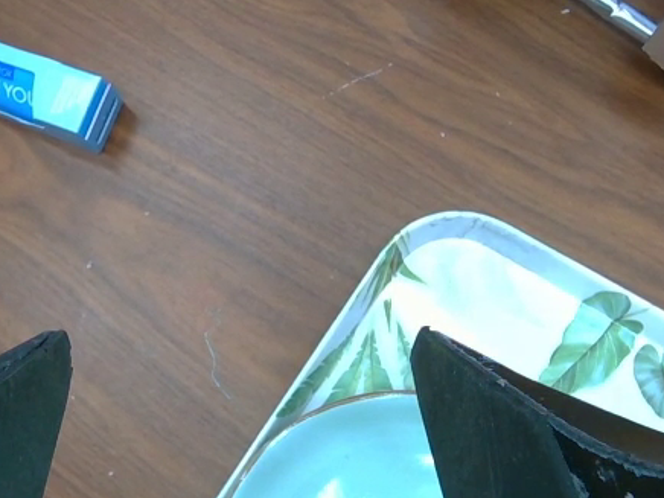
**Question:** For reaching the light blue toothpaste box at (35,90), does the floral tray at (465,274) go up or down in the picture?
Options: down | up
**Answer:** up

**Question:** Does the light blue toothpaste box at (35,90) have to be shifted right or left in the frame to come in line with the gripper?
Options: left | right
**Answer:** right

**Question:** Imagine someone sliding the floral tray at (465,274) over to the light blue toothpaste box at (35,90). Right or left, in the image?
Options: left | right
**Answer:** left

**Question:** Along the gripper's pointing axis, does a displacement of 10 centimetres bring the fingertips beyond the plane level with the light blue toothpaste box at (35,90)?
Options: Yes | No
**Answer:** No

